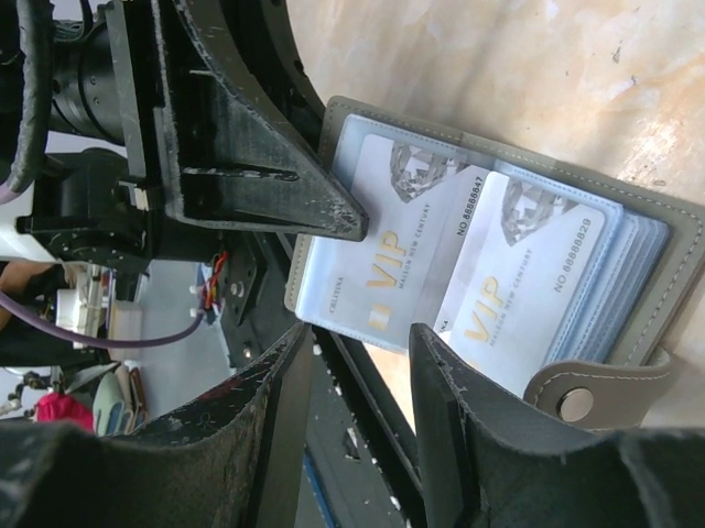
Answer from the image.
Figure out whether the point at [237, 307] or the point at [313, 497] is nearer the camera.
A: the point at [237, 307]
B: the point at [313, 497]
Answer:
B
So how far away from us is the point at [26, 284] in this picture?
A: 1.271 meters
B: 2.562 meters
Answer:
A
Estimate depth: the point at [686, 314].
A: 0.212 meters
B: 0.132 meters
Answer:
B
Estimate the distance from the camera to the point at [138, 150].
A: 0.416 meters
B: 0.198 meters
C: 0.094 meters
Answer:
B
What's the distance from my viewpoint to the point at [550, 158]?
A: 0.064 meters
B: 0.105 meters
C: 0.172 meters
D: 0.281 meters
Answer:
C
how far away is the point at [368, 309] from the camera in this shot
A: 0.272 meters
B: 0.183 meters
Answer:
B
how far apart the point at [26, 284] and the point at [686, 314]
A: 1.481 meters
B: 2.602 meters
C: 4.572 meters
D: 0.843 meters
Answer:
A
